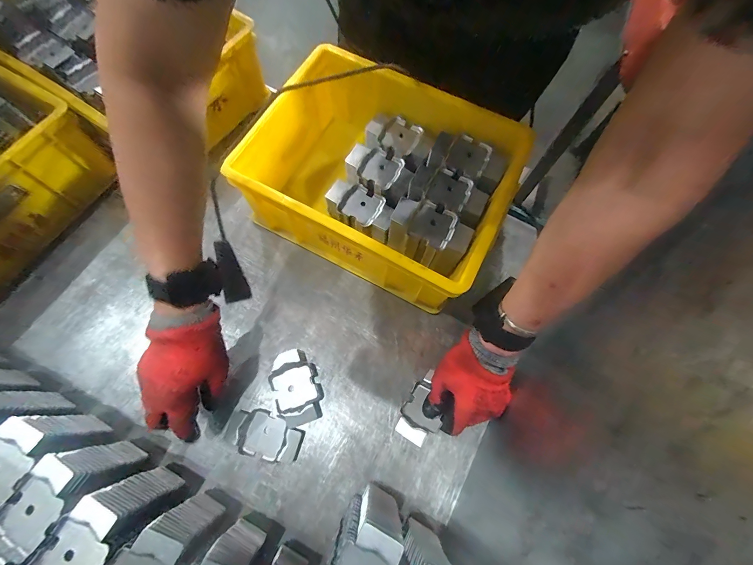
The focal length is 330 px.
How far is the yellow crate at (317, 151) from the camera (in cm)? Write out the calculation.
Opposite edges: (264, 112), (499, 229)
True size ≈ 38.6 cm
Apparent size = √((499 − 264)² + (229 − 112)²) = 263 px
Distance = focal length × true size / apparent size = 330 × 38.6 / 263 = 48.4 cm
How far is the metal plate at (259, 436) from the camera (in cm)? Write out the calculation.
Opposite edges: (228, 423), (301, 446)
True size ≈ 9.7 cm
Apparent size = √((301 − 228)² + (446 − 423)²) = 77 px
Distance = focal length × true size / apparent size = 330 × 9.7 / 77 = 41.6 cm
